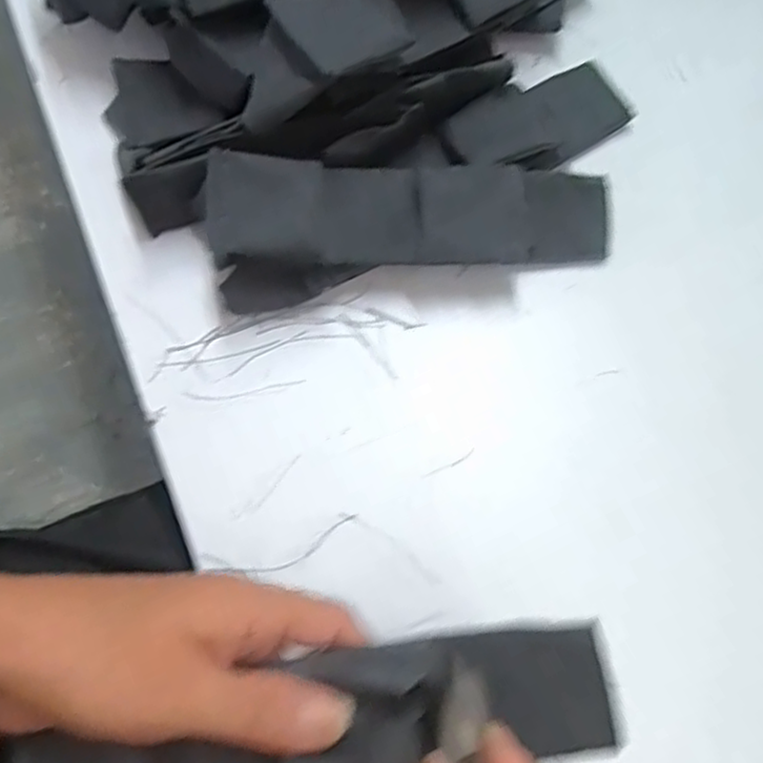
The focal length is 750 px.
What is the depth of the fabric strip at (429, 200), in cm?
35.5
